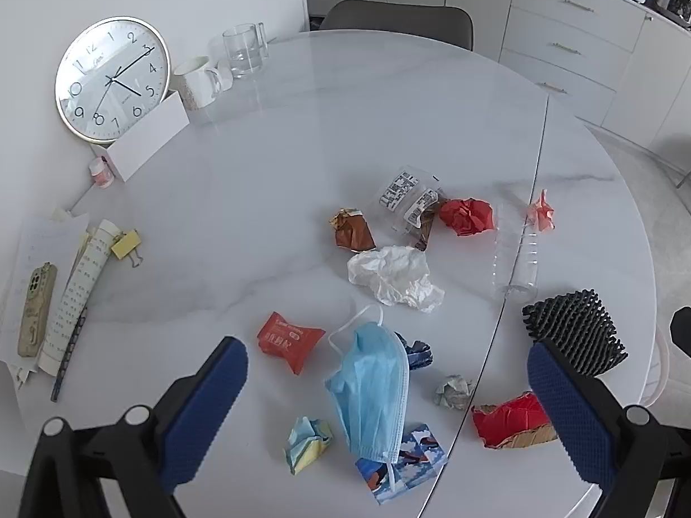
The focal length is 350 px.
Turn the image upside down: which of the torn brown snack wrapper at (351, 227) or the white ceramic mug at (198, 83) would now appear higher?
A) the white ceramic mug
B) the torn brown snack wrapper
B)
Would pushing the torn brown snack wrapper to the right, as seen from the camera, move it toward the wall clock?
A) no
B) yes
A)
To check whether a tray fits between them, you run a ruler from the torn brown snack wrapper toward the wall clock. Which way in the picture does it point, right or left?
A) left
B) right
A)
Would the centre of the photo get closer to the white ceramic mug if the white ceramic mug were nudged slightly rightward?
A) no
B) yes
B)
